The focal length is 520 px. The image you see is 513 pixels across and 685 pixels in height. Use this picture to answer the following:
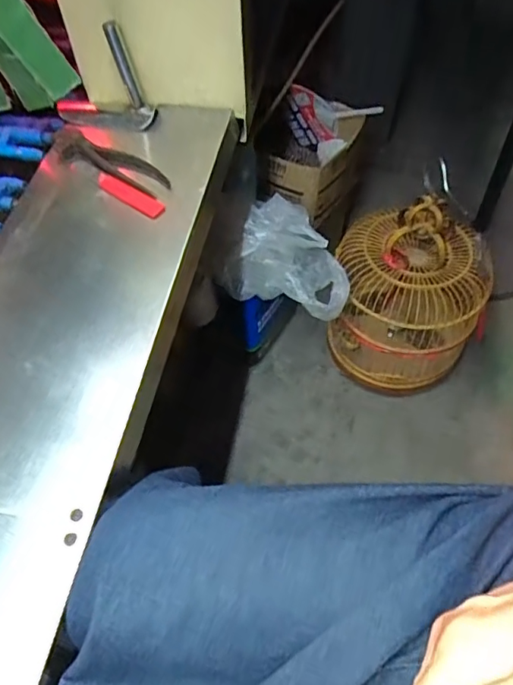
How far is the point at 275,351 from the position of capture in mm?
1515

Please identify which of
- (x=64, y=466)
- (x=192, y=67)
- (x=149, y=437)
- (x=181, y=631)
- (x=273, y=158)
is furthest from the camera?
(x=149, y=437)

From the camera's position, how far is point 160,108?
29.91 inches

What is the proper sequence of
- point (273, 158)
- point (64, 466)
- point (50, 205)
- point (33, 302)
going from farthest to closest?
point (273, 158), point (50, 205), point (33, 302), point (64, 466)

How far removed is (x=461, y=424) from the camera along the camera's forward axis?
134.5 cm

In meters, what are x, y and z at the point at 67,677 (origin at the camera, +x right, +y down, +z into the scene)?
(-0.144, 0.253, 0.395)

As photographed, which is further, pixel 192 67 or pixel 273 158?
pixel 273 158

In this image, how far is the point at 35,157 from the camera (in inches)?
30.26

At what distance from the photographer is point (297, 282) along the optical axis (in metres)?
1.041

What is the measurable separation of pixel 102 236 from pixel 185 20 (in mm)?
299

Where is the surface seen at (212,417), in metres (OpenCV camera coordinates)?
(-0.123, 0.206, 1.440)

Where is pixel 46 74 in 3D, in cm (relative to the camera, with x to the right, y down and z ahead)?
(-27.1, -34.7, 67.4)

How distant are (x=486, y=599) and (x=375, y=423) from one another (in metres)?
1.122

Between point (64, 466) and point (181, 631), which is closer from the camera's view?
point (181, 631)

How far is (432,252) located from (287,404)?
49.9 centimetres

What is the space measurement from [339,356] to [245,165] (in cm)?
54.2

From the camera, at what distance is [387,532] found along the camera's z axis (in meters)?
0.380

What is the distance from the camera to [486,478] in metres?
1.287

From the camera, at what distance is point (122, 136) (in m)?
0.761

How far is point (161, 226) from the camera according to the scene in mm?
635

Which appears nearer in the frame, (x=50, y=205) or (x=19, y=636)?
(x=19, y=636)

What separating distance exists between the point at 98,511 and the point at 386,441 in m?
0.981
